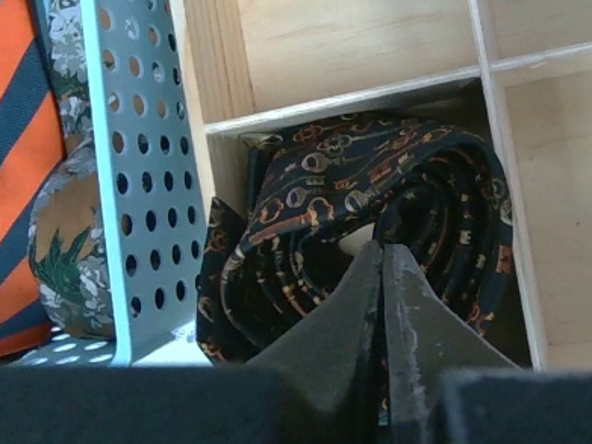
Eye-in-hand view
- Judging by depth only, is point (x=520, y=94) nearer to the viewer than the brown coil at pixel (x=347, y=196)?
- nope
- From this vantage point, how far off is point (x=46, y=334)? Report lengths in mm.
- I'd estimate 294 mm.
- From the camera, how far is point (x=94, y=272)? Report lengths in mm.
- Roughly 241 mm from the viewpoint.
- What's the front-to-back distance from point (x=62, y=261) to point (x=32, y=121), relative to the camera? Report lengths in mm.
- It's 86 mm farther away.
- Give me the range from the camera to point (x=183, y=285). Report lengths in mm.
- 275 mm, roughly.
